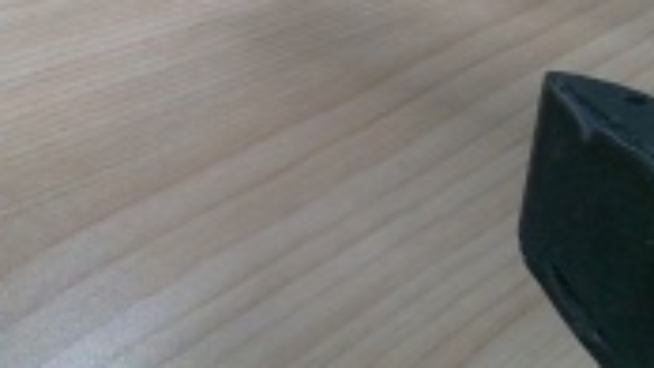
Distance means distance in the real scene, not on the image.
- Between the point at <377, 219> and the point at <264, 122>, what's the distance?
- 4.0 cm
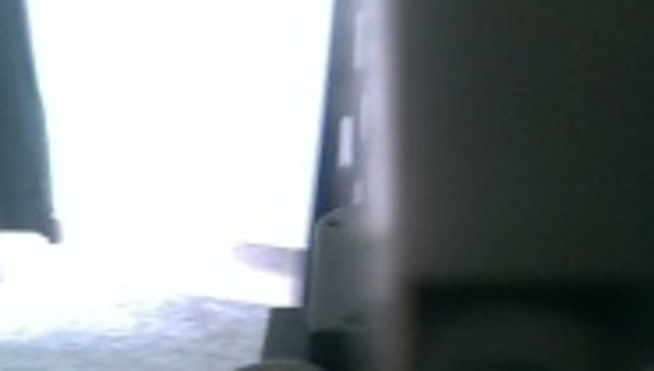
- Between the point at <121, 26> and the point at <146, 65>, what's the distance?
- 9.7 cm
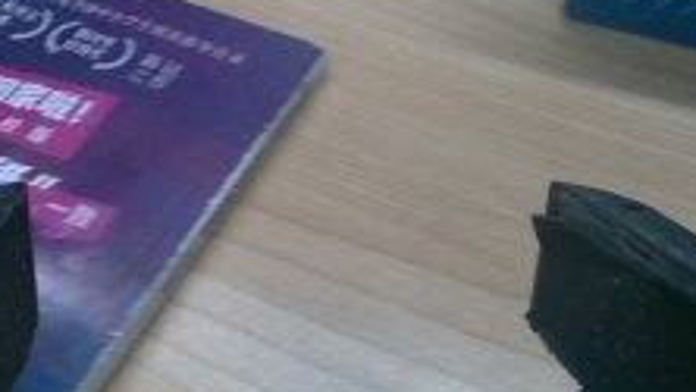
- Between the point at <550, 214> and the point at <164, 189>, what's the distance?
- 9.7 cm
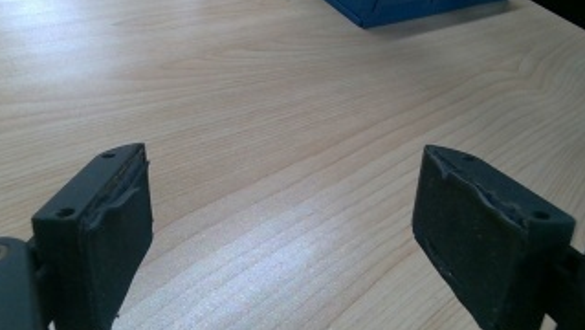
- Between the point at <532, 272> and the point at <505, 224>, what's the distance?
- 1.0 cm
